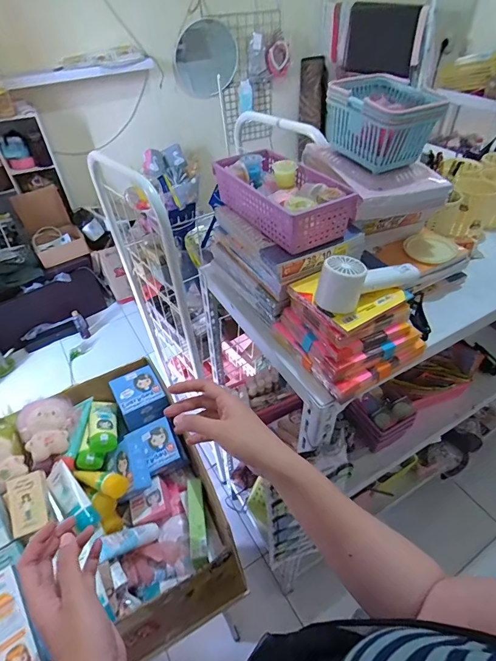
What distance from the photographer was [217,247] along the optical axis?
69.0 centimetres

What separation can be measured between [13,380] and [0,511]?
1.66m

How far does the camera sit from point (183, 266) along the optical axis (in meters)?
0.94

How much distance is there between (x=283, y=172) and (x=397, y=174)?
0.602 ft

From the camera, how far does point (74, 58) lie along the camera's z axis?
1880mm

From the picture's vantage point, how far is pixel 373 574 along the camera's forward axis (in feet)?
1.23

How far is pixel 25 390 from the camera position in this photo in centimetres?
189.5

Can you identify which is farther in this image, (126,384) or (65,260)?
(65,260)

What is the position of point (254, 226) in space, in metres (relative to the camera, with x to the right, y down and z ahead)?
(0.010, -0.165, 0.591)

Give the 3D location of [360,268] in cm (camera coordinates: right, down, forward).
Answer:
(14.3, -7.8, 47.3)

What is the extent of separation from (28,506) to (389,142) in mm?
754

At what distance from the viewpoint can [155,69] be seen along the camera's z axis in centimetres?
204.1

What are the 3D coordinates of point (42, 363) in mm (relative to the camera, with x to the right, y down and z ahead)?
(-1116, 176, 2022)

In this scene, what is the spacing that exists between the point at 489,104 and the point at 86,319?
2.23 metres

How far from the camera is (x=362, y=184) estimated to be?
57.4cm

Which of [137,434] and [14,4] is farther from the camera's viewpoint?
[14,4]

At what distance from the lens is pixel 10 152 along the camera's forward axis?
1945 millimetres

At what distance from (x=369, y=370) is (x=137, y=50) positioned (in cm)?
220.7

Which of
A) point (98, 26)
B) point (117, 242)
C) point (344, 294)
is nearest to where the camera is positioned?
point (344, 294)

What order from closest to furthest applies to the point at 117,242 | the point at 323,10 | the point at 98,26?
the point at 117,242 < the point at 98,26 < the point at 323,10

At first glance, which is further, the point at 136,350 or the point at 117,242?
the point at 136,350

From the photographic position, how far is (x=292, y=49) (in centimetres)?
214.5

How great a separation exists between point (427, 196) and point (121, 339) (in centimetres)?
189.0
